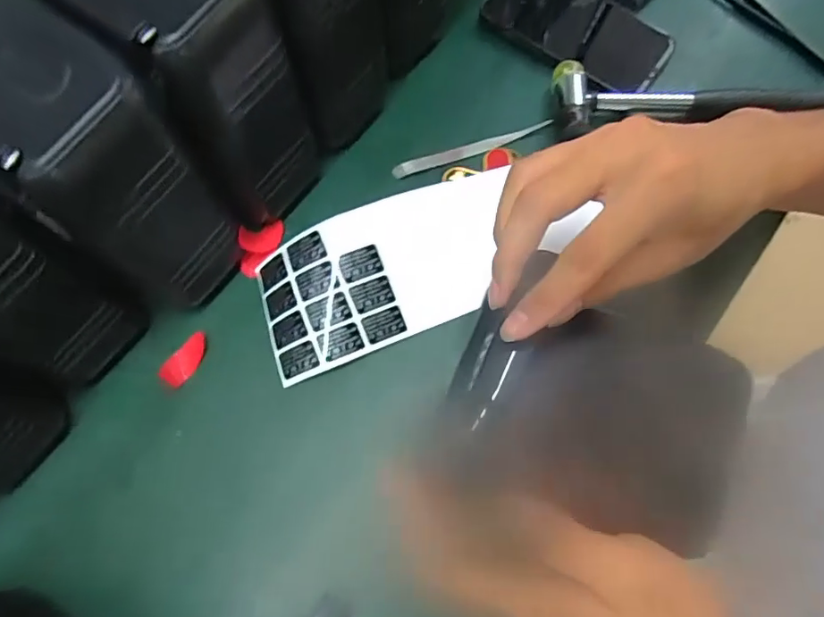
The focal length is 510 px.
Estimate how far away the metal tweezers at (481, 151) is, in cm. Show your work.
Opposite edges: (392, 172), (550, 125)
Actual span across the line of sight ≈ 12.4 cm
Span in the image = sqrt((550 - 392)^2 + (172 - 125)^2) = 165 px
Depth = focal length * actual span / span in the image = 510 * 12.4 / 165 = 38.3 cm
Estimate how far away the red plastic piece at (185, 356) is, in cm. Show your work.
Opposite edges: (161, 380), (206, 336)
Actual span across the line of sight ≈ 4.2 cm
Span in the image = sqrt((206 - 161)^2 + (380 - 336)^2) = 63 px
Depth = focal length * actual span / span in the image = 510 * 4.2 / 63 = 34.0 cm
